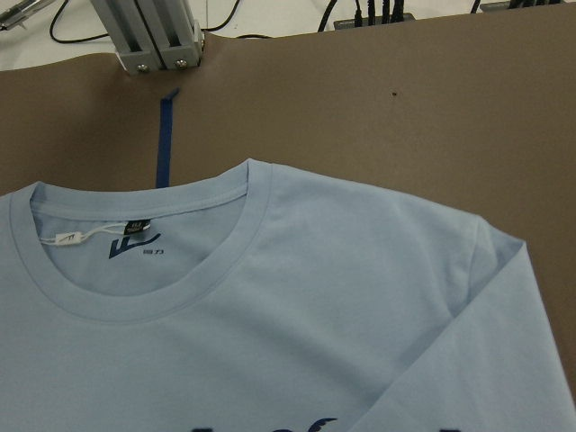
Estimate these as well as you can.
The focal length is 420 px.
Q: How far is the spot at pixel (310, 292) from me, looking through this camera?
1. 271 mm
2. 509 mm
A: 1.
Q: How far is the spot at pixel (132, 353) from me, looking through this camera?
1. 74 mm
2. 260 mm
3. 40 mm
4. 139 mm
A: 2.
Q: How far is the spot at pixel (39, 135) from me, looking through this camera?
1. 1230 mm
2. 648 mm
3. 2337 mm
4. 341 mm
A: 4.
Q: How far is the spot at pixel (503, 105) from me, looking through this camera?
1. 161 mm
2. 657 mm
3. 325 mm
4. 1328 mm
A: 3.
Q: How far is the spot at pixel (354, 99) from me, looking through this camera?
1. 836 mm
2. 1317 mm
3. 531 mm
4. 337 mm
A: 4.
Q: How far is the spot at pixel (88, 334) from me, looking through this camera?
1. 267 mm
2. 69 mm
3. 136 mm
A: 1.
